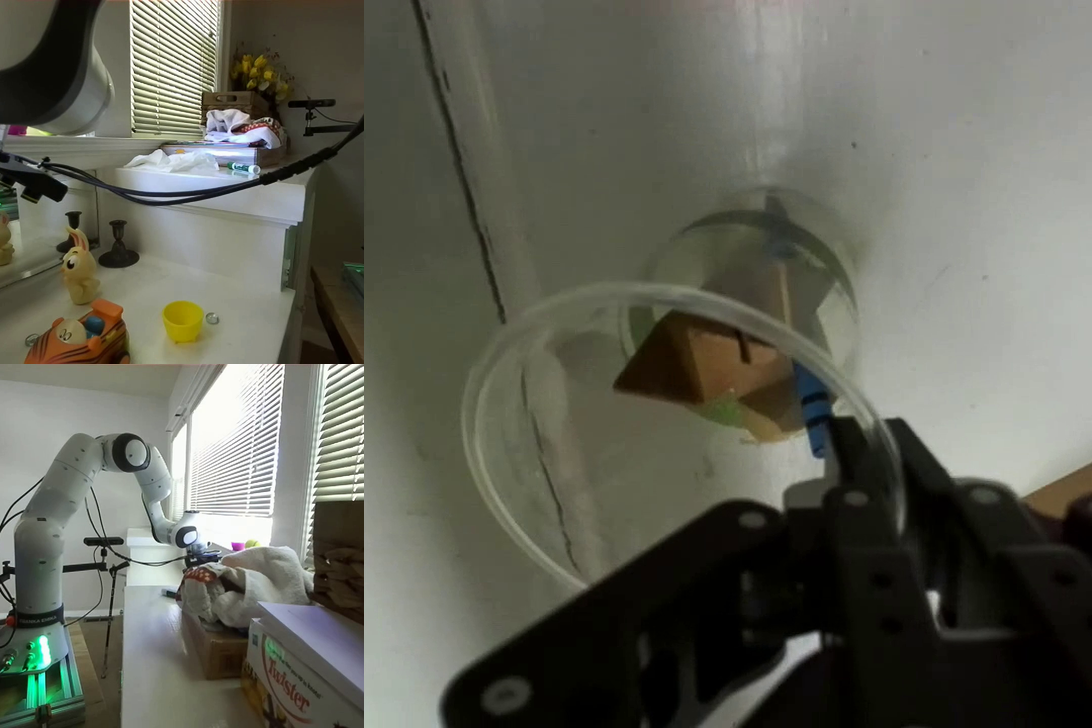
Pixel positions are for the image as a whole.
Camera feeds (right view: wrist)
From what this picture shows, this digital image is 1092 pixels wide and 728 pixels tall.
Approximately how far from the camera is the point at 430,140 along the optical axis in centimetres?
23.8

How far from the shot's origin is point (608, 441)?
0.286 meters

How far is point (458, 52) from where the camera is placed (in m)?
0.221

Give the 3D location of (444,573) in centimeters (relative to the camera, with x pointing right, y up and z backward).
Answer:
(-13.7, -10.1, -36.0)

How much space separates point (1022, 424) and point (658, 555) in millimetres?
179

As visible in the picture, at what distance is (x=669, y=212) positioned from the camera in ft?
0.770

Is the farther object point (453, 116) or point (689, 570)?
point (453, 116)

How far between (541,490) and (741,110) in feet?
0.574

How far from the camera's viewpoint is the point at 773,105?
21.1 centimetres

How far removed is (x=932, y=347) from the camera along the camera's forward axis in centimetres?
24.2

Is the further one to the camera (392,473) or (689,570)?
(392,473)

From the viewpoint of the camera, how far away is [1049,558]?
0.328ft

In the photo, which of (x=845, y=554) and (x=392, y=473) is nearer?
(x=845, y=554)

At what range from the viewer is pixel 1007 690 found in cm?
8.5

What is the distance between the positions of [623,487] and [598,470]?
0.013m

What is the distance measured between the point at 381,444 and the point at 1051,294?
270 millimetres

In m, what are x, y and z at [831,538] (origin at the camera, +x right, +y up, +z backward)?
(0.016, -0.027, -0.114)
